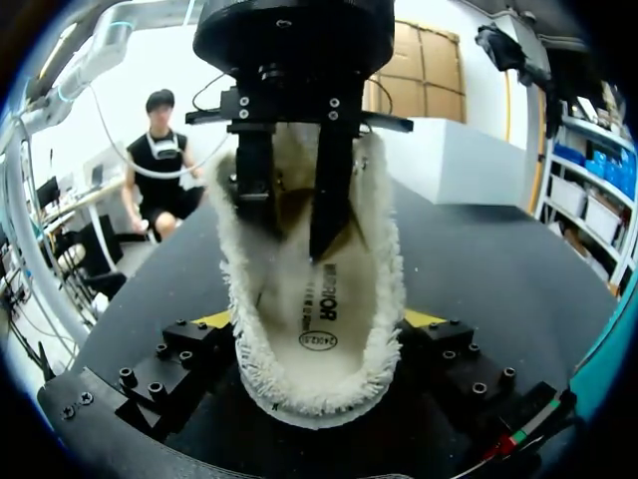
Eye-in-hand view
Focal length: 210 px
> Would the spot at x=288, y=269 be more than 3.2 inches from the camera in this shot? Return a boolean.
True
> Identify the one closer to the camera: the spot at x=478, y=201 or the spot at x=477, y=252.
spot at x=477, y=252
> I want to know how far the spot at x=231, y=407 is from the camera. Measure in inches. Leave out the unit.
2.8
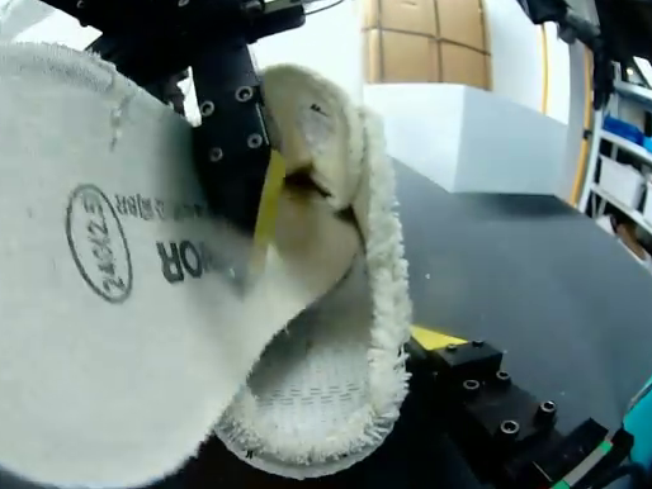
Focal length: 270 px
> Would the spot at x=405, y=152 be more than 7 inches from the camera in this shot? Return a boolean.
True
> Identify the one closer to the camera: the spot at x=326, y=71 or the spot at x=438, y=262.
spot at x=438, y=262
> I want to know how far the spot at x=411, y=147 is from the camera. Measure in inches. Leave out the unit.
16.1
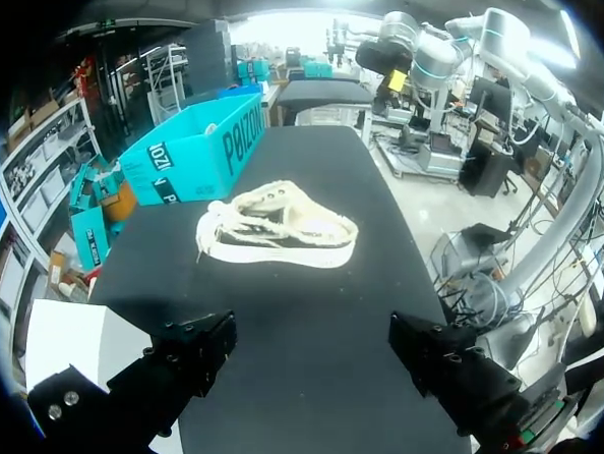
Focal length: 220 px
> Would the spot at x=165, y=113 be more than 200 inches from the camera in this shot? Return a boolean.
False
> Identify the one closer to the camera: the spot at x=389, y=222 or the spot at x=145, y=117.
spot at x=389, y=222
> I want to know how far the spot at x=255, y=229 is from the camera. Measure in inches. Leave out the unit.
11.2
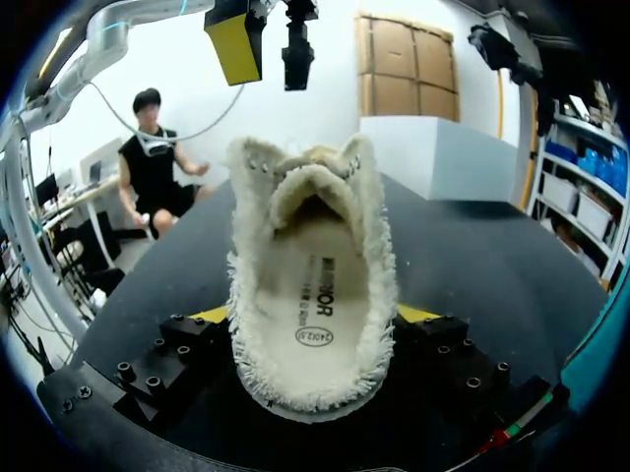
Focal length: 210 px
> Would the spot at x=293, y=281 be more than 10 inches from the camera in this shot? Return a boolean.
False
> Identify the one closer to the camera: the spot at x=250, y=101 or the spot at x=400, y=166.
spot at x=400, y=166
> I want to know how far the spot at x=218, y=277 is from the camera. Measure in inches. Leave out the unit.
6.1
